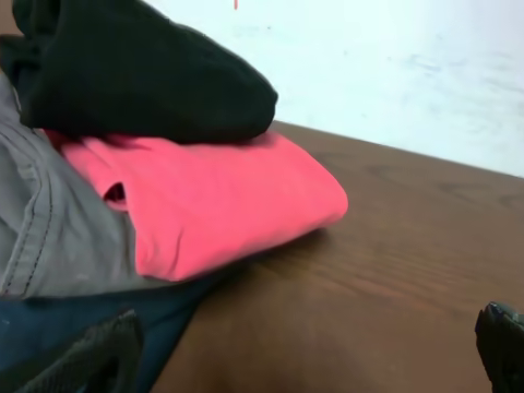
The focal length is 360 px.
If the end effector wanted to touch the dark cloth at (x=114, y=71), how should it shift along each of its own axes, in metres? 0.119 meters to the left / 0.047 meters up / 0.154 meters forward
